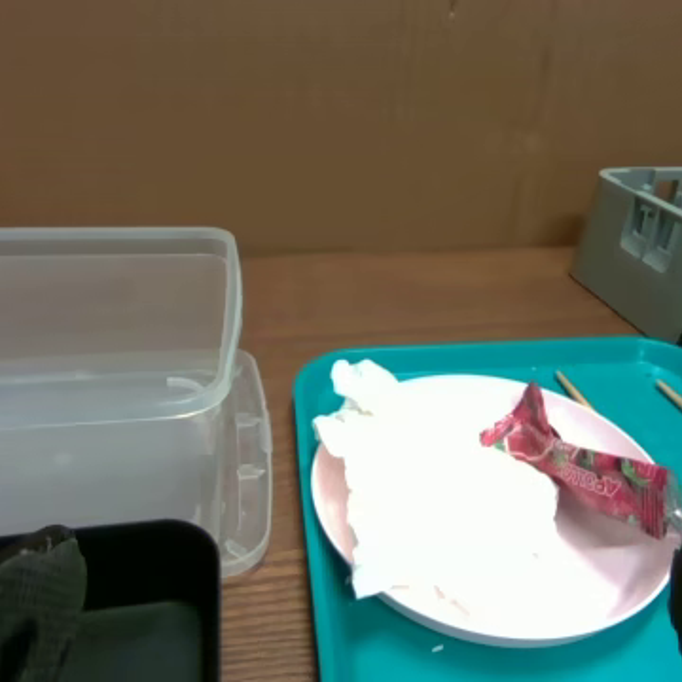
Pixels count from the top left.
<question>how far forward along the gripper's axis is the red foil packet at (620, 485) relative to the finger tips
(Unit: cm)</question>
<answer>15.3 cm</answer>
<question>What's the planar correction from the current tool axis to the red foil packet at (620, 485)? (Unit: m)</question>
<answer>0.110 m right / 0.110 m down</answer>
